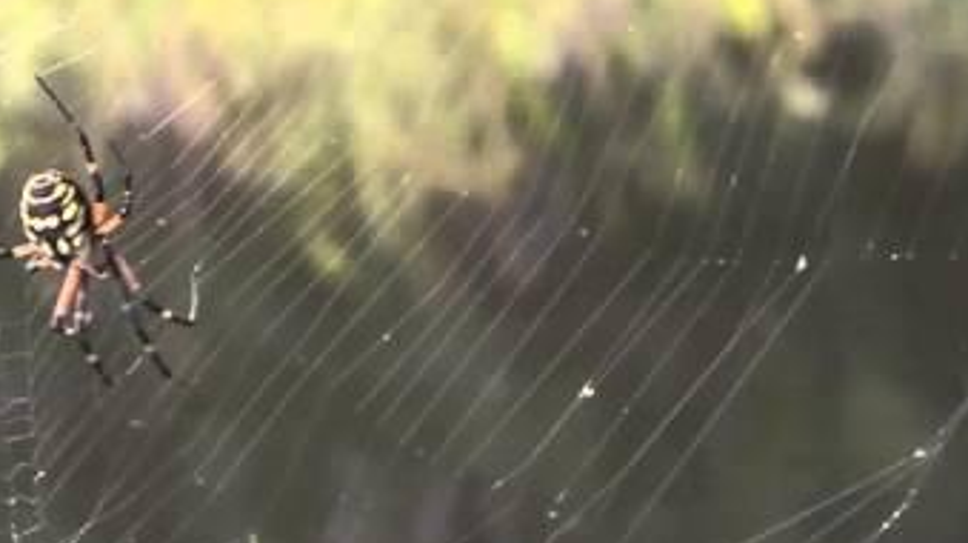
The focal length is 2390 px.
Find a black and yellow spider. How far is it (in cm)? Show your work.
Position in the image: (75, 247)
Opposite edges: (38, 75), (167, 378)
Span in pixels = √((167 − 38)² + (378 − 75)²) = 329 px
Real span ≈ 6.1 cm
Distance = focal length × real span / span in pixels = 2390 × 6.1 / 329 = 44.3 cm
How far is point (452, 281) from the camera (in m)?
0.448
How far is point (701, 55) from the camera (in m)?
0.445
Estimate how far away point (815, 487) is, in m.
0.448
